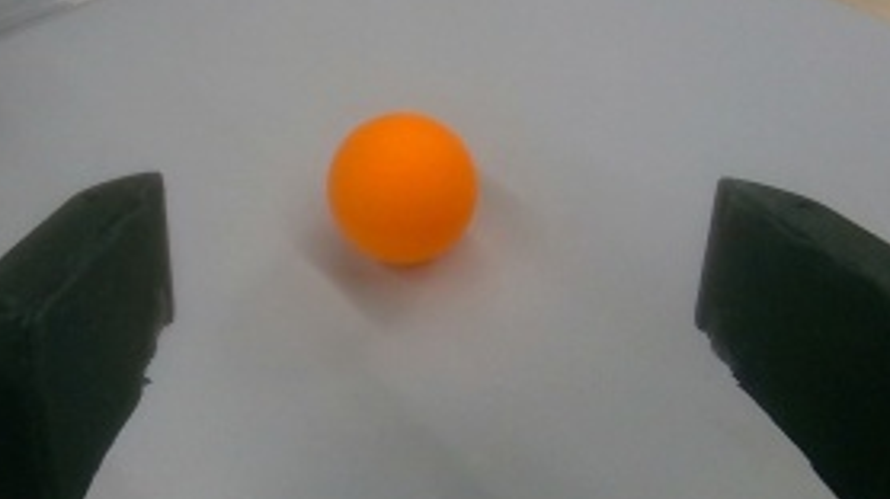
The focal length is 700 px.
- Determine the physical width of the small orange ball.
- Roughly 0.039 m.
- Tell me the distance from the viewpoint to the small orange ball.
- The small orange ball sits about 0.174 m away.
